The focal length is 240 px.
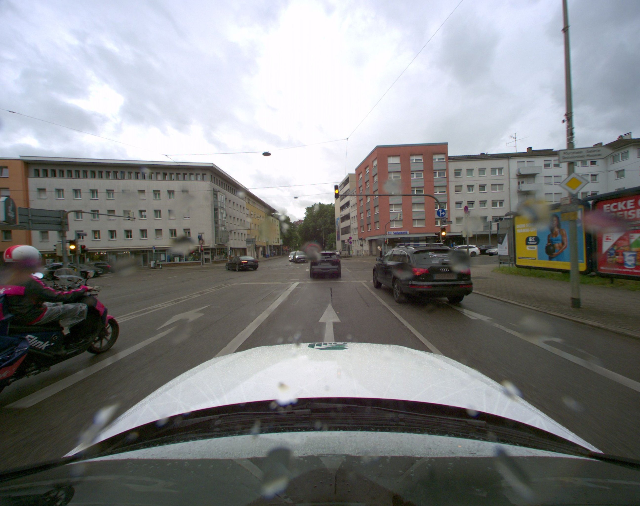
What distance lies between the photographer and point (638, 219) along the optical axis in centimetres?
740

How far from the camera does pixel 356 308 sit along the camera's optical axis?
656 centimetres

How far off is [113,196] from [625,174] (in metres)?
79.5

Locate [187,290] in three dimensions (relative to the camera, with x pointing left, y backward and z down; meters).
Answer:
(6.05, -10.60, 1.71)

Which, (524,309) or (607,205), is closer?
(524,309)

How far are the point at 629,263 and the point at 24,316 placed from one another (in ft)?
46.3

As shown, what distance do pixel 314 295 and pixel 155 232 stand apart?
1500 inches

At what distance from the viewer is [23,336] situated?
2.70m

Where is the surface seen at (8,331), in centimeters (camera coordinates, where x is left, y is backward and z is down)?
(336, -255, 84)

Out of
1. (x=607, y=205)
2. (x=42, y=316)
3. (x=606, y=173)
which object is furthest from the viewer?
(x=606, y=173)

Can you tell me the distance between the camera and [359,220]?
51.6 metres

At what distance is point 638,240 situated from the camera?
7431 mm

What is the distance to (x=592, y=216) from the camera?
8738 mm

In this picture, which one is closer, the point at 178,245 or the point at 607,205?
the point at 607,205

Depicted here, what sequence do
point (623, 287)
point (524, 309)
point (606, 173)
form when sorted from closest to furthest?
point (524, 309)
point (623, 287)
point (606, 173)

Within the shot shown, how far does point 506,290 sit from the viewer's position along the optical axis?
8.54m

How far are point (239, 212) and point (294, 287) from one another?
43894 mm

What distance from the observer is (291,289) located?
9.90 metres

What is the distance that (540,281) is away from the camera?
992 centimetres

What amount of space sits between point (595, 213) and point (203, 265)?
41261mm

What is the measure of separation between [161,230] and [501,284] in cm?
4187

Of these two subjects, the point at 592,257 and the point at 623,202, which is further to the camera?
the point at 592,257

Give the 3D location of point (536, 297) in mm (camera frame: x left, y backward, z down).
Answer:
(-6485, -7313, 1390)
